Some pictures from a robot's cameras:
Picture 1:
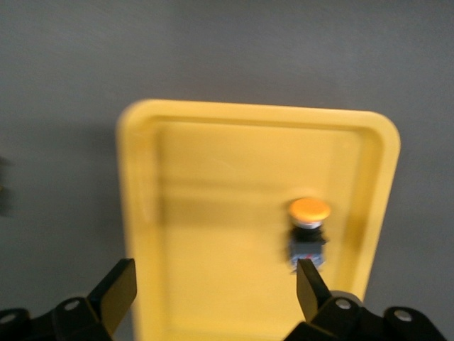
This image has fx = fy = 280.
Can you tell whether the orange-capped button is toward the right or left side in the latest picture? Right
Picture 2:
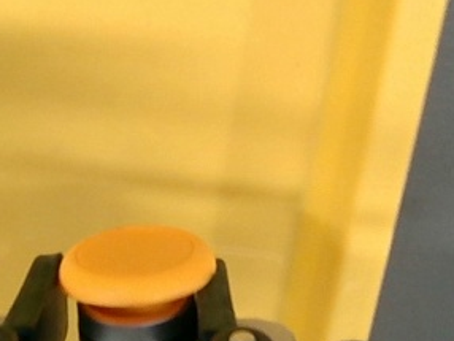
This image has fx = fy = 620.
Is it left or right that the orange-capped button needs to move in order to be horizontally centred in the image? Right
